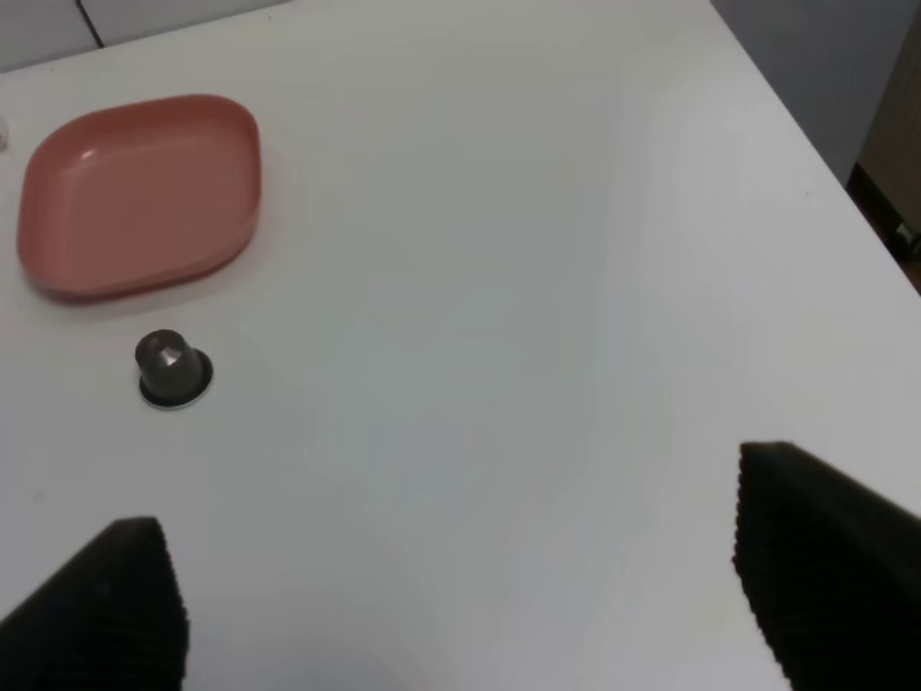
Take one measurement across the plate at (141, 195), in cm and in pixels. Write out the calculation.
True span ≈ 13.2 cm
Edge pixels: (19, 220), (260, 174)
Span in the image = √((260 − 19)² + (220 − 174)²) = 245 px
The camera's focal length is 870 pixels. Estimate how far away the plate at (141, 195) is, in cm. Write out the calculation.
Distance from the camera = focal length × true span / span in the image = 870 × 13.2 / 245 = 46.9 cm
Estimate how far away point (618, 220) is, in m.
0.492
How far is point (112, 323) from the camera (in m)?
0.453
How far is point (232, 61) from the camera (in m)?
0.594
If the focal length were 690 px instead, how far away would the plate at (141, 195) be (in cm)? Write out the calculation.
Distance from the camera = focal length × true span / span in the image = 690 × 13.2 / 245 = 37.2 cm
